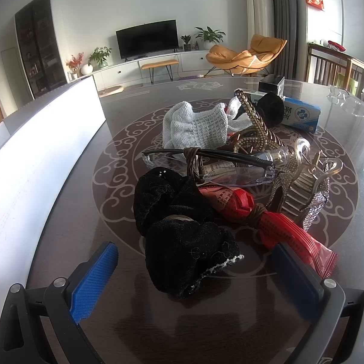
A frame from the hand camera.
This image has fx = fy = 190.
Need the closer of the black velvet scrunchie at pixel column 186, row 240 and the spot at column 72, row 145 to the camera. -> the black velvet scrunchie at pixel column 186, row 240
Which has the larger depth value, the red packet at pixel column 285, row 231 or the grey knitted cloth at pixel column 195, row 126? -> the grey knitted cloth
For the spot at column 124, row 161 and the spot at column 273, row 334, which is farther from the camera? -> the spot at column 124, row 161
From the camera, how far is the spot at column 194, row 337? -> 88 mm
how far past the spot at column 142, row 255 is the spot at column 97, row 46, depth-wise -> 1977 mm
